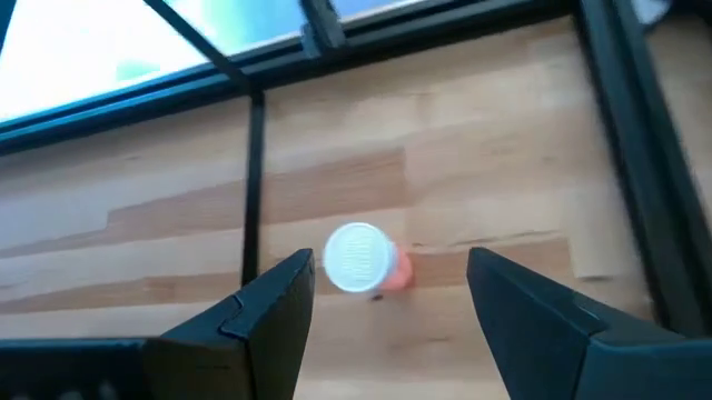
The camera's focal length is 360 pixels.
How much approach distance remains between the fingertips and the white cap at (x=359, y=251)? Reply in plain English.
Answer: Roughly 2.7 centimeters ahead of the tips.
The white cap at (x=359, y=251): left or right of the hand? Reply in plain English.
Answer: Left for the white cap at (x=359, y=251).
